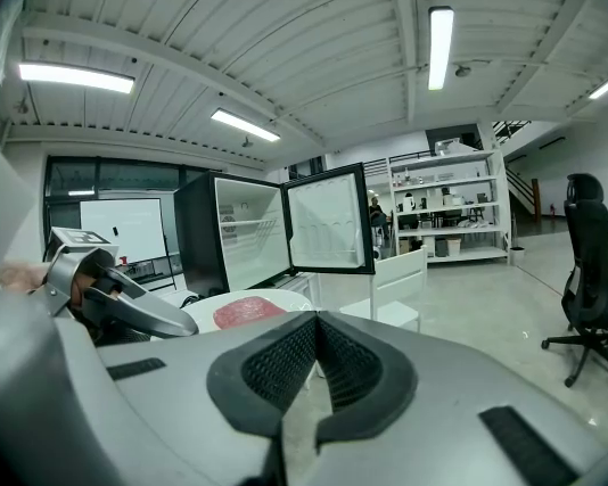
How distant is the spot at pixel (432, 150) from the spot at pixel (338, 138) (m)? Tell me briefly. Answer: ~2.08 m
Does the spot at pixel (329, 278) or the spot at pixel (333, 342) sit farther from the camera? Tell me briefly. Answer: The spot at pixel (329, 278), by depth.
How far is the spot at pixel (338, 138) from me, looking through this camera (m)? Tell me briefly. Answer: Its depth is about 3.49 m.
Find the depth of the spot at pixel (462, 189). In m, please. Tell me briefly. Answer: The camera is 2.25 m from the spot at pixel (462, 189).
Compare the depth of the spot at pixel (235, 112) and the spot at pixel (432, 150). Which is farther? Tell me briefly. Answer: Looks like the spot at pixel (432, 150).
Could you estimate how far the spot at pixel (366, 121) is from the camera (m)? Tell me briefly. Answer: The camera is 2.82 m from the spot at pixel (366, 121).
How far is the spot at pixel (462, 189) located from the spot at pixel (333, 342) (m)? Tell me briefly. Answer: About 3.66 m, straight-line.
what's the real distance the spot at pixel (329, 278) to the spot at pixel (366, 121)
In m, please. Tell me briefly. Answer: Close to 3.19 m.
